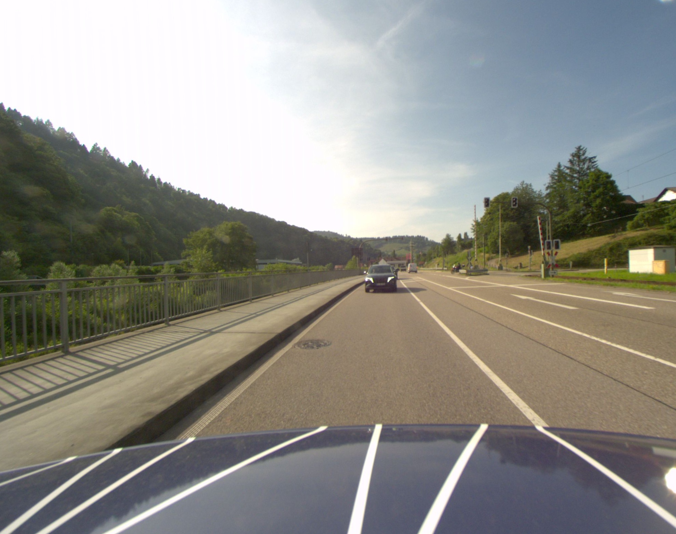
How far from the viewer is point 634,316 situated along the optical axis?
763 centimetres

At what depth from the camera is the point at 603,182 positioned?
2265 inches

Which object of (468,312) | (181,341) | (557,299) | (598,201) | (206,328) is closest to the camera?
(181,341)

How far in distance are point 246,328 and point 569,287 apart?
17.6 metres

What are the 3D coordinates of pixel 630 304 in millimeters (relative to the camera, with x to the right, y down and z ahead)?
(10203, 1312, 9597)

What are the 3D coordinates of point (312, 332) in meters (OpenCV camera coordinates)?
(-0.62, 1.70, 8.28)

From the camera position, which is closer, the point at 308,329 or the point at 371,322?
the point at 308,329

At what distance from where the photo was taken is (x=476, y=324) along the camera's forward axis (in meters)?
8.13

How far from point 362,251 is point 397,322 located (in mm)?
50311

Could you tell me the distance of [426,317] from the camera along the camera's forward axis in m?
9.70

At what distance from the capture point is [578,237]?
62810 millimetres

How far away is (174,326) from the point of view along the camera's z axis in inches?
339

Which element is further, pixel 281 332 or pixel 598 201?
pixel 598 201

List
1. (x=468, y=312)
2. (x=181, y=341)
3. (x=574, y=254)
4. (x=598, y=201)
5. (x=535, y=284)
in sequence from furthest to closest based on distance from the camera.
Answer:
1. (x=598, y=201)
2. (x=574, y=254)
3. (x=535, y=284)
4. (x=468, y=312)
5. (x=181, y=341)

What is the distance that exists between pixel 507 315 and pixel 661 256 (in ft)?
83.3

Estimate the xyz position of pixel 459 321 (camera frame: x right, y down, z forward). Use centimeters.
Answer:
(357, 160, 872)

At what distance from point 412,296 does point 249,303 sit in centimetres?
832

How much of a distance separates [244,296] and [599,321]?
11432 mm

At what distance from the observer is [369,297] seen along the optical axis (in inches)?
647

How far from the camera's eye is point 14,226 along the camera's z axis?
281 feet

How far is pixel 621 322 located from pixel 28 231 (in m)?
118

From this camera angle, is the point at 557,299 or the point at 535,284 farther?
the point at 535,284

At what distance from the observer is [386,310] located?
38.3ft
